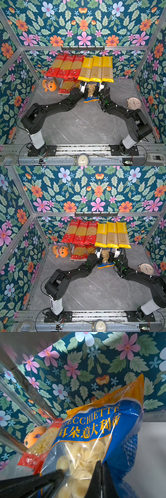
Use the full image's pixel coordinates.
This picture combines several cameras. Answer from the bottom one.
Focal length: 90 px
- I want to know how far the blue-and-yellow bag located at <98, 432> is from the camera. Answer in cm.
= 11.6
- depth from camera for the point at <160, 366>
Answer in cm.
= 26.7
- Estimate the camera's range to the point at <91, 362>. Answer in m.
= 0.362
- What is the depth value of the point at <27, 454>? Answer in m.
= 0.351
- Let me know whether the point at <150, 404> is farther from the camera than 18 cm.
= yes
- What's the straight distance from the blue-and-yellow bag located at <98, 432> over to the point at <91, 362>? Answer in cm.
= 32.9
